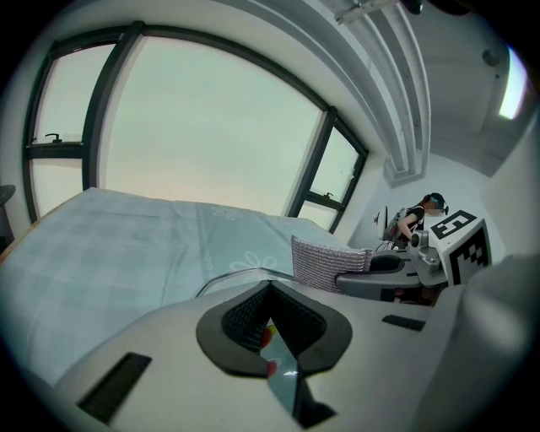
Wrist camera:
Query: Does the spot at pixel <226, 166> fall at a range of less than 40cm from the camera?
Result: no
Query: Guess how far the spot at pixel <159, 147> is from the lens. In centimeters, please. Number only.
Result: 59.0
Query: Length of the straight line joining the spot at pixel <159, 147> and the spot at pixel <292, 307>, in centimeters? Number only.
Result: 99.9
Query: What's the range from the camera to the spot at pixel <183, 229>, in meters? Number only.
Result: 0.346
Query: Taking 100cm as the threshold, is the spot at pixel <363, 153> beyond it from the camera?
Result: yes
